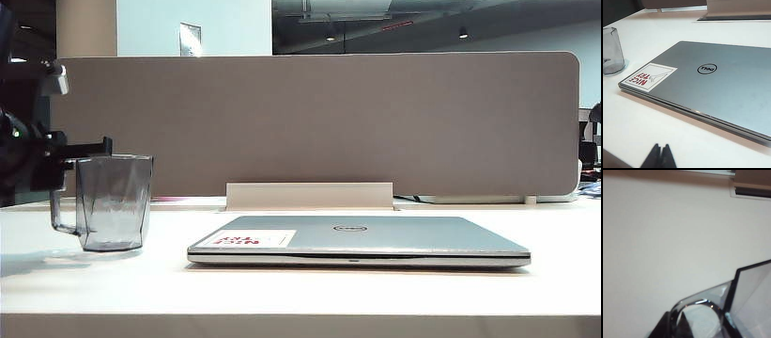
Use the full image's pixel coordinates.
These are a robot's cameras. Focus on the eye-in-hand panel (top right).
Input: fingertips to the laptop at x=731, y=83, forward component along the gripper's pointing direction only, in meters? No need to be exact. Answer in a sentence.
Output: The forward offset of the laptop at x=731, y=83 from the gripper's fingertips along the tool axis is 0.23 m.
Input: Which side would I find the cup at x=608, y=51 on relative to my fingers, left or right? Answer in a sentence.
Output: Relative to the end effector, the cup at x=608, y=51 falls on the left.
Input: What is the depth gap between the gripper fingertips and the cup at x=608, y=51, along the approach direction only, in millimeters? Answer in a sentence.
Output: The approach-axis offset between the TCP and the cup at x=608, y=51 is 382 mm.
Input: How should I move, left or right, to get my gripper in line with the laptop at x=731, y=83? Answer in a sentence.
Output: For alignment with the laptop at x=731, y=83, the direction of travel is right.
